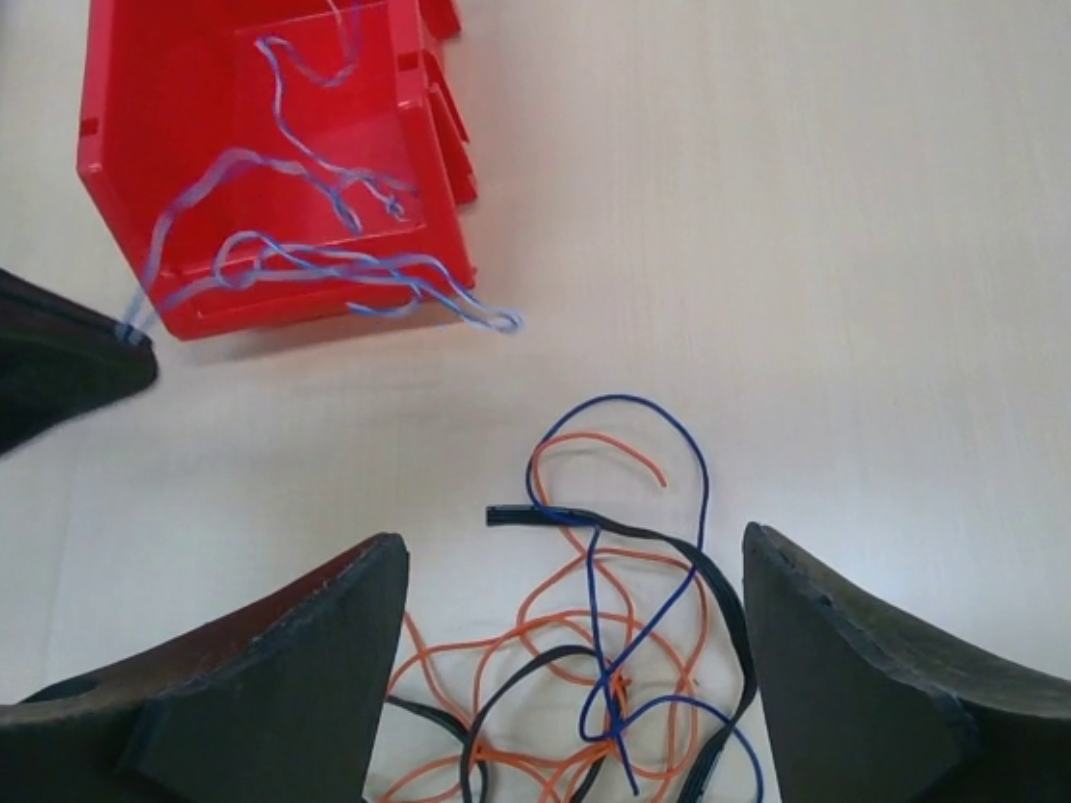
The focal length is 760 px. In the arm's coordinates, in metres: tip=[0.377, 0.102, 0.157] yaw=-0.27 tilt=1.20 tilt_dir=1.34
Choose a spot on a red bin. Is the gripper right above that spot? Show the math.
Red bin: at (178, 93)
Going straight down, the gripper lands at: (625, 620)
Error right in the picture ≈ -0.172 m
Error up in the picture ≈ 0.208 m
Picture right, in the arm's axes = (cos(yaw), sin(yaw)) = (cos(-0.27), sin(-0.27)) = (0.964, -0.267)
Picture up, in the arm's axes = (-sin(yaw), cos(yaw)) = (0.267, 0.964)
Move = error right × picture right + error up × picture up = -0.172 × (0.964, -0.267) + 0.208 × (0.267, 0.964) = (-0.110, 0.246) m
Goal = tip + move = (0.377, 0.102) + (-0.110, 0.246) = (0.267, 0.348) m
Distance to move = √((-0.110)² + 0.246²) = 0.269 m
Lined up (within 0.02 m)? 0.269 ≥ 0.02, so no
